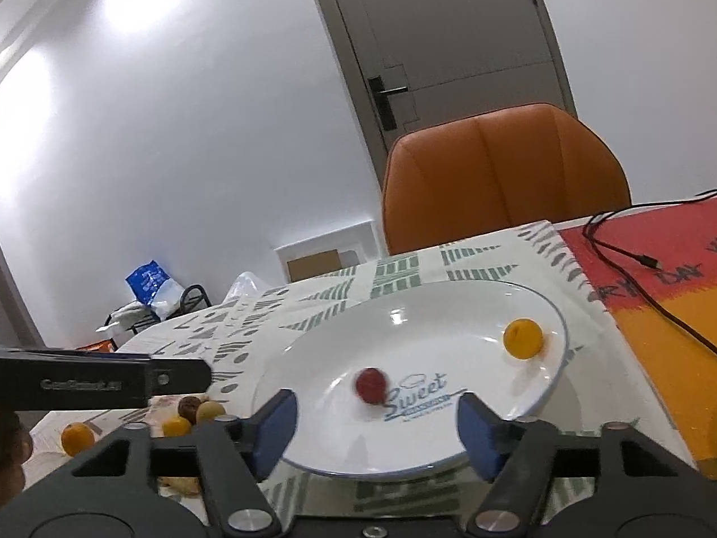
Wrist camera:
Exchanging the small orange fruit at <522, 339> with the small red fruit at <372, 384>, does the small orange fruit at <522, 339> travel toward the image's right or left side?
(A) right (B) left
B
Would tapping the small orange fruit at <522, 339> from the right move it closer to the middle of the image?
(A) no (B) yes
B
